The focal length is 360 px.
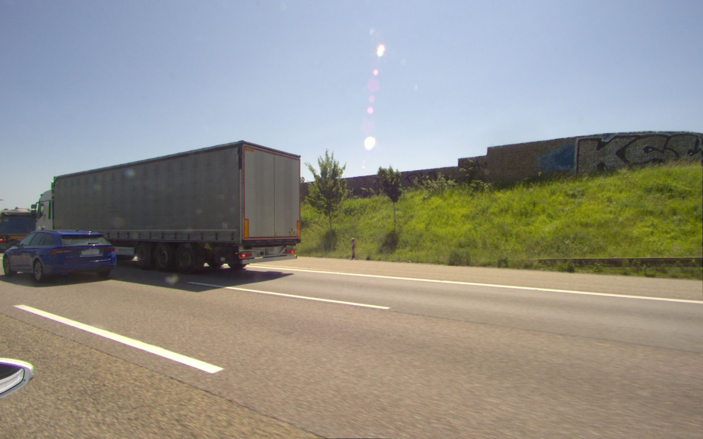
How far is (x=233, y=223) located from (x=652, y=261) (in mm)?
13400

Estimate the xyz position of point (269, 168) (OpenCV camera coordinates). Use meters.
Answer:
(-2.58, -1.72, 11.18)

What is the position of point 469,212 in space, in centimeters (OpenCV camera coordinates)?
(699, -79, 2138)

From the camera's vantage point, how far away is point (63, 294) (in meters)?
8.32

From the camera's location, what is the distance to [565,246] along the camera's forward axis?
15687 millimetres

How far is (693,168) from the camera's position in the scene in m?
17.1

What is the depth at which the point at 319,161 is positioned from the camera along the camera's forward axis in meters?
23.9

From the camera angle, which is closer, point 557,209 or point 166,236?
point 166,236

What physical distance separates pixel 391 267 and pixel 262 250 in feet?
17.9

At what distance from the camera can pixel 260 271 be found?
12843 mm

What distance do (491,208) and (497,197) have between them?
1167 mm

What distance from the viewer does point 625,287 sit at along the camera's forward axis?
936 cm

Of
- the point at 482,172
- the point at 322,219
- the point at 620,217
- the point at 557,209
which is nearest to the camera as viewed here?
the point at 620,217

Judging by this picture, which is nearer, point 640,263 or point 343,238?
point 640,263

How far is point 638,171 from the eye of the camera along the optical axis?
61.4 ft

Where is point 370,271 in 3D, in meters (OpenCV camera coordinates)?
(0.66, 1.55, 12.64)

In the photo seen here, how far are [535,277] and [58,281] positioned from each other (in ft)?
46.2

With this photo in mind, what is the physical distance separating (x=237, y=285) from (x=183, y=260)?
3739mm

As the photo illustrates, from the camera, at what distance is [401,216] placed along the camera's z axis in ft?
77.8

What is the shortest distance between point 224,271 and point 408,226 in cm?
1240

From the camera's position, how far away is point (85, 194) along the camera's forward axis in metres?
16.0

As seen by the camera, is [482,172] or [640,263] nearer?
[640,263]

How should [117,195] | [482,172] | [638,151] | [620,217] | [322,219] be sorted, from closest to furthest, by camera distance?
[117,195], [620,217], [638,151], [482,172], [322,219]
